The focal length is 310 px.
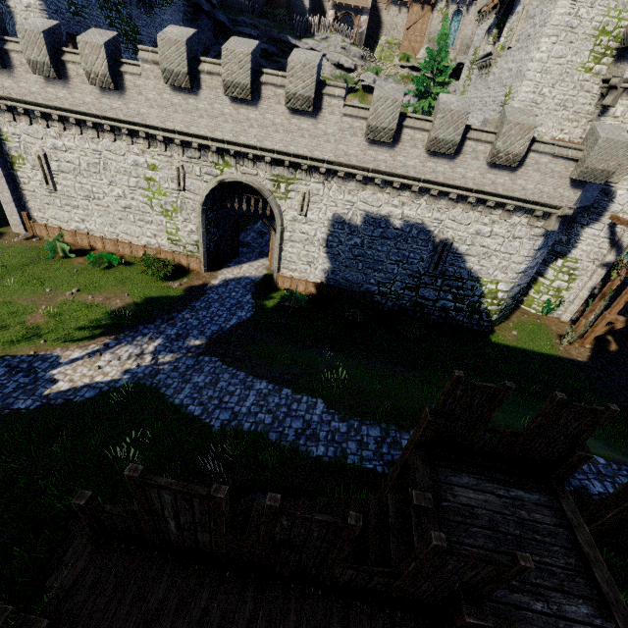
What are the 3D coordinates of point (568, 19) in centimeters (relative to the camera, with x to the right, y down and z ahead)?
(1434, -1661, 1769)

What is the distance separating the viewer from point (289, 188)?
17.8 metres

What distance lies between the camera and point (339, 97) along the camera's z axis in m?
14.7

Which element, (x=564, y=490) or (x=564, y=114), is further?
(x=564, y=114)

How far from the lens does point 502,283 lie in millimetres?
18984

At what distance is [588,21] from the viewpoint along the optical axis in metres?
17.6

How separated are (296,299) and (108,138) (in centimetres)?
1403

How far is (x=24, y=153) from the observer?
62.3ft

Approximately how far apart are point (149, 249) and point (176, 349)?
957 cm

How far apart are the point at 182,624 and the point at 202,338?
42.7ft

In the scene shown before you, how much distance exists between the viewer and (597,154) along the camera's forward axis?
13945 mm

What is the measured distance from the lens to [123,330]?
15.8 meters

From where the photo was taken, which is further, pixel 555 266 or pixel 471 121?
pixel 471 121

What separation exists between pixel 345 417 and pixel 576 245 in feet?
68.1

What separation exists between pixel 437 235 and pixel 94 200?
2132cm

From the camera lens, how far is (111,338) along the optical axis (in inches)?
600

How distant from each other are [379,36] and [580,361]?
186 feet

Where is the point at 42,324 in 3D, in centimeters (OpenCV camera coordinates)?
(-1320, 50, 1527)

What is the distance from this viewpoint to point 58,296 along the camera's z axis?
17.1 meters

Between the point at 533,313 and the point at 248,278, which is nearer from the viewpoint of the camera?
the point at 248,278

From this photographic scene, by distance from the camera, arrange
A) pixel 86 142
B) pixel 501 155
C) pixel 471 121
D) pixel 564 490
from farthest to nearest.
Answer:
pixel 471 121 → pixel 86 142 → pixel 501 155 → pixel 564 490

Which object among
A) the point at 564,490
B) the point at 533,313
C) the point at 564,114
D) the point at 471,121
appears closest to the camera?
the point at 564,490

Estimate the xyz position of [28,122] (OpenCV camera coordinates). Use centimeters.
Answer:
(-1613, -1085, 1777)
